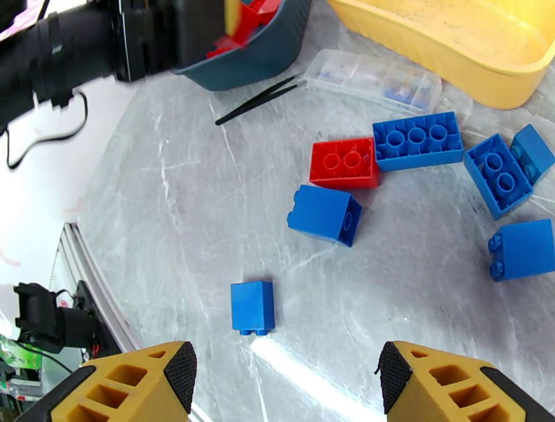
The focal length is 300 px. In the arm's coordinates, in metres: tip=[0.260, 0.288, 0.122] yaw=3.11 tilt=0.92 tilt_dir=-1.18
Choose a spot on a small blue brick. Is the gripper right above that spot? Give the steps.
Small blue brick: pixel (521, 246)
Where the gripper would land: (367, 332)
Error right in the picture ≈ 0.108 m
Error up in the picture ≈ 0.038 m
Picture right, in the arm's axes = (cos(yaw), sin(yaw)) = (cos(3.11), sin(3.11)) = (-1.000, 0.032)
Picture up, in the arm's axes = (-sin(yaw), cos(yaw)) = (-0.032, -1.000)
Move = error right × picture right + error up × picture up = 0.108 × (-1.000, 0.032) + 0.038 × (-0.032, -1.000) = (-0.109, -0.035) m
Goal = tip + move = (0.260, 0.288) + (-0.109, -0.035) = (0.151, 0.253) m
Length of the move = √((-0.109)² + (-0.035)²) = 0.114 m
Lined up (within 0.02 m)? 0.114 ≥ 0.02, so no
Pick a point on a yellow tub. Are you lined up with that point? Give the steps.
Yellow tub: pixel (492, 47)
Where the gripper would land: (367, 332)
Error right in the picture ≈ 0.159 m
Error up in the picture ≈ 0.217 m
Picture right, in the arm's axes = (cos(yaw), sin(yaw)) = (cos(3.11), sin(3.11)) = (-1.000, 0.032)
Picture up, in the arm's axes = (-sin(yaw), cos(yaw)) = (-0.032, -1.000)
Move = error right × picture right + error up × picture up = 0.159 × (-1.000, 0.032) + 0.217 × (-0.032, -1.000) = (-0.166, -0.212) m
Goal = tip + move = (0.260, 0.288) + (-0.166, -0.212) = (0.094, 0.076) m
Length of the move = √((-0.166)² + (-0.212)²) = 0.269 m
Lined up (within 0.02 m)? 0.269 ≥ 0.02, so no
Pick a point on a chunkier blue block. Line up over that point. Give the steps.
Chunkier blue block: pixel (422, 141)
Where the gripper would land: (367, 332)
Error right in the picture ≈ 0.057 m
Error up in the picture ≈ 0.121 m
Picture right, in the arm's axes = (cos(yaw), sin(yaw)) = (cos(3.11), sin(3.11)) = (-1.000, 0.032)
Picture up, in the arm's axes = (-sin(yaw), cos(yaw)) = (-0.032, -1.000)
Move = error right × picture right + error up × picture up = 0.057 × (-1.000, 0.032) + 0.121 × (-0.032, -1.000) = (-0.061, -0.119) m
Goal = tip + move = (0.260, 0.288) + (-0.061, -0.119) = (0.199, 0.169) m
Length of the move = √((-0.061)² + (-0.119)²) = 0.134 m
Lined up already (within 0.02 m)? 0.134 ≥ 0.02, so no
